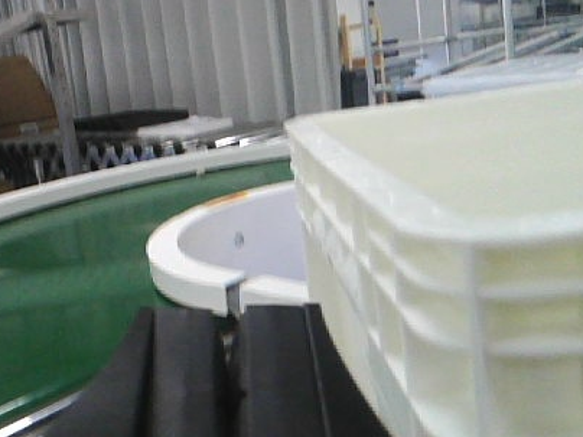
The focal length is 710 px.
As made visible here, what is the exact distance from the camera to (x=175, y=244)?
908 millimetres

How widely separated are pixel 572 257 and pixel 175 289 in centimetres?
65.0

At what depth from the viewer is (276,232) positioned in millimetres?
1162

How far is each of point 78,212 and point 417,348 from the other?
123.5 cm

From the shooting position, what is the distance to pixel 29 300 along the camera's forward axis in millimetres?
869

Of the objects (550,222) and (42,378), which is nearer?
(550,222)

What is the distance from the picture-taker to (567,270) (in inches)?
7.23

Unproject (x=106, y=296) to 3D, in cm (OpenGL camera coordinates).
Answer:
(-22.4, -9.5, -85.3)

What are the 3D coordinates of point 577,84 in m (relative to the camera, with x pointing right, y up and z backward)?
(0.166, 0.079, -0.432)

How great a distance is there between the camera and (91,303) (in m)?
0.834

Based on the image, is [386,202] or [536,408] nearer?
[536,408]

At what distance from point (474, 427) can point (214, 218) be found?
88.7 centimetres

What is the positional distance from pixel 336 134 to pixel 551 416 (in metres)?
0.259

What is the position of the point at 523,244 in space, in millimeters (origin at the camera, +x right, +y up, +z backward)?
(57, -6, -184)

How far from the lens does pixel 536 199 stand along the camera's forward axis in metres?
0.433

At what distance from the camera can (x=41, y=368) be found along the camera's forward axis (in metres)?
0.666

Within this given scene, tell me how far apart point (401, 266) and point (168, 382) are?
0.124 meters

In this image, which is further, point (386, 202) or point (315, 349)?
point (386, 202)

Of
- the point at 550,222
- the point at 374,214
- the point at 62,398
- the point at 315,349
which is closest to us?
the point at 315,349

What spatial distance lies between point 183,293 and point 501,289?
2.033 feet

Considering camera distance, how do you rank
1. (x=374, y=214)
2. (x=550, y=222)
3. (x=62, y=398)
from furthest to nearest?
(x=62, y=398), (x=374, y=214), (x=550, y=222)

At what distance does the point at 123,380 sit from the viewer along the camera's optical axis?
98 millimetres

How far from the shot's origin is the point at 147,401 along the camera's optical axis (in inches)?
3.73
